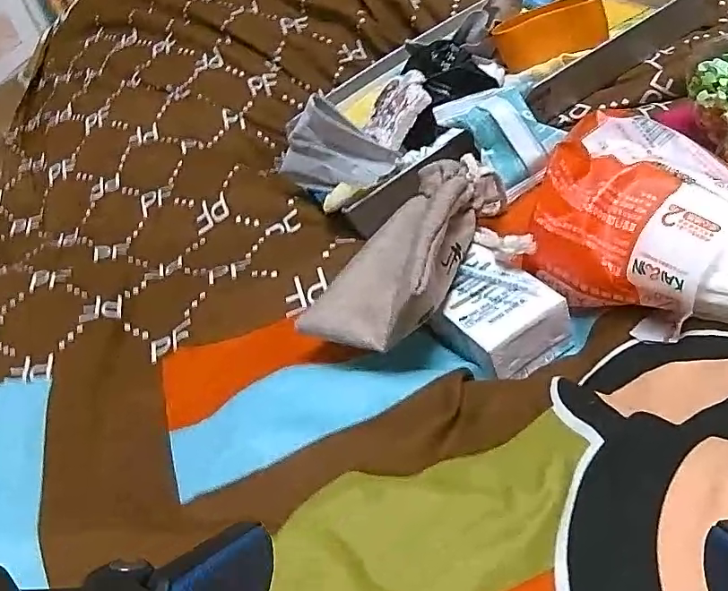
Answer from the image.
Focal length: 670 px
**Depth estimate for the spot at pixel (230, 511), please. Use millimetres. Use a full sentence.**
From where the picture was taken, the spot at pixel (230, 511) is about 315 mm away.

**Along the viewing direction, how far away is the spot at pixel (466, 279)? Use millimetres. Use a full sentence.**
The estimated depth of the spot at pixel (466, 279) from the camera is 383 mm.

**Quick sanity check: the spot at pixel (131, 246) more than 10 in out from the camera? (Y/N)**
Y

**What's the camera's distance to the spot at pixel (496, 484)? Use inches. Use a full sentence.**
The spot at pixel (496, 484) lies at roughly 10.5 in from the camera.

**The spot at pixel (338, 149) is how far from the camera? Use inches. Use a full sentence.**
In this image, the depth of the spot at pixel (338, 149) is roughly 20.5 in.

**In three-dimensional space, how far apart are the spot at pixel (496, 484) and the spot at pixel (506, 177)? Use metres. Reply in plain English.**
Straight-line distance, the spot at pixel (496, 484) to the spot at pixel (506, 177): 0.244 m.

